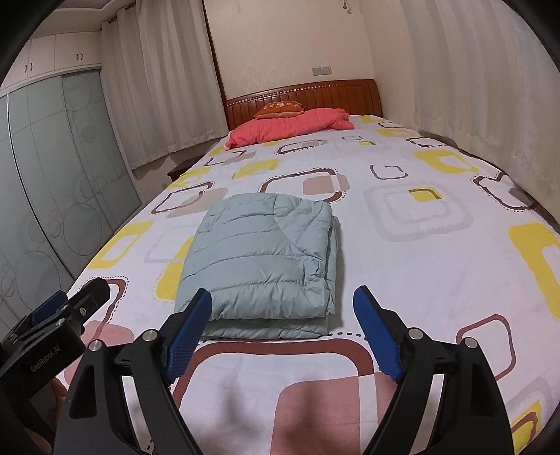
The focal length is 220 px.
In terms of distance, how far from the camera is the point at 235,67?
59.06 inches

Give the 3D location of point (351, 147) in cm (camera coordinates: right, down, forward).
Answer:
(31.3, -40.2, 89.1)

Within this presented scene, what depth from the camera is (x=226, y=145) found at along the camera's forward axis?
1.424 meters

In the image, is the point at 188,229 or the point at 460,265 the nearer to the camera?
the point at 460,265

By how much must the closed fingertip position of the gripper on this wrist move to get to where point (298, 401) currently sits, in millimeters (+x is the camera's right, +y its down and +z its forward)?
(15, 144, 52)

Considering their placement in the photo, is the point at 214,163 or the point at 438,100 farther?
the point at 214,163

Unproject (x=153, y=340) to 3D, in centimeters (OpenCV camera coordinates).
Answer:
(-5.3, 4.3, 6.9)

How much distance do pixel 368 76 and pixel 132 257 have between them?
7.113 feet

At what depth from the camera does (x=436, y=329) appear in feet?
0.676

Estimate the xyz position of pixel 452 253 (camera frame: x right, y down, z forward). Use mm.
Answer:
(300, 32, 296)

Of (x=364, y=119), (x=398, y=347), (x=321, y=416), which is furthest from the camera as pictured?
(x=364, y=119)

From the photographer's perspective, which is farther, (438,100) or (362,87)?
(362,87)

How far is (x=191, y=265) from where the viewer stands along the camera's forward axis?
313mm

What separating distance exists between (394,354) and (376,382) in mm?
174

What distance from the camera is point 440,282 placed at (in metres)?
0.260

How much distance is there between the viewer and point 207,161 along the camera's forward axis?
127.9 centimetres

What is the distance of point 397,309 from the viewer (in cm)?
24.8

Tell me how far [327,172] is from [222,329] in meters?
0.581

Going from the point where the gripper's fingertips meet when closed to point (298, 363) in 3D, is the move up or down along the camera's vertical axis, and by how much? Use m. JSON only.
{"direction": "down", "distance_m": 0.118}

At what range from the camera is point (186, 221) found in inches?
23.31

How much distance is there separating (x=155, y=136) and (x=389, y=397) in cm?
253.6

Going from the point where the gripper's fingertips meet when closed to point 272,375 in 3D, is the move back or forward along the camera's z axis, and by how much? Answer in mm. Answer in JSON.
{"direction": "forward", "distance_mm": 86}

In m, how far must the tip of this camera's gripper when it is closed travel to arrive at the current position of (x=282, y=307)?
0.117

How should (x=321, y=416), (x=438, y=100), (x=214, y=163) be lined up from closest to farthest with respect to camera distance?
(x=321, y=416) < (x=438, y=100) < (x=214, y=163)

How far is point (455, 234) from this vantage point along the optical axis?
32.5cm

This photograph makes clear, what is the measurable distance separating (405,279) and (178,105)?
2.201 metres

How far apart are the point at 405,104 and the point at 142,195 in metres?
2.967
